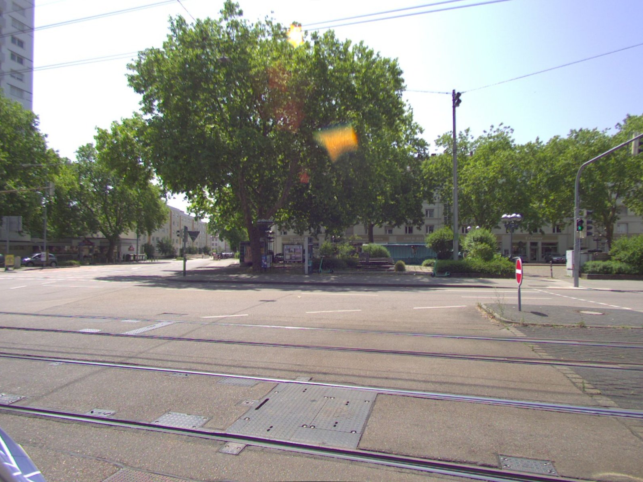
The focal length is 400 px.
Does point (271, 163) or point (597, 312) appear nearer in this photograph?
point (597, 312)

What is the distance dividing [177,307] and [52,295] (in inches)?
241

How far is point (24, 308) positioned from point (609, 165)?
59.7 meters

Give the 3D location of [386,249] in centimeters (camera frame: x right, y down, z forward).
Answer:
(710, 93, 4385)

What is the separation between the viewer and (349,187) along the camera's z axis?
3029 cm

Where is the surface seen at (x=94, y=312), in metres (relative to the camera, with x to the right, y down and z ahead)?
(-5.53, 1.69, 9.72)

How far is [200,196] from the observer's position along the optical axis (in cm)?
4517

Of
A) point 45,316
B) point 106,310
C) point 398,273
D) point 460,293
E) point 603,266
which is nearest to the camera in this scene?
point 45,316

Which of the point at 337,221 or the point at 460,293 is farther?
the point at 337,221

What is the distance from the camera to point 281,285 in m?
19.9

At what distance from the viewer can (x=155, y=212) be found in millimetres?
66597

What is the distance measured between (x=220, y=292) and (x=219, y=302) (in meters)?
3.93

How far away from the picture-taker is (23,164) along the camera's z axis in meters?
44.3

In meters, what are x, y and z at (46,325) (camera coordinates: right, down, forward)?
(-5.42, 1.63, 7.85)

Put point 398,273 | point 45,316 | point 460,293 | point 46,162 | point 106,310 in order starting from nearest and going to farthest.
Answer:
1. point 45,316
2. point 106,310
3. point 460,293
4. point 398,273
5. point 46,162

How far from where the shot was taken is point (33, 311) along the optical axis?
9.79m

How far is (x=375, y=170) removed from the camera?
27.8 meters

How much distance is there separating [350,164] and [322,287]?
1171 cm

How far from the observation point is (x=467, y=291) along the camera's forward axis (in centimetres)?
1665

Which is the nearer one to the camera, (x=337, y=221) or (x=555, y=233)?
(x=337, y=221)

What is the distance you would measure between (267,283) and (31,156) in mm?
39869

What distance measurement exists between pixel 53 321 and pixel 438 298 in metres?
10.7

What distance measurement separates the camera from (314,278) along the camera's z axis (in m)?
23.1
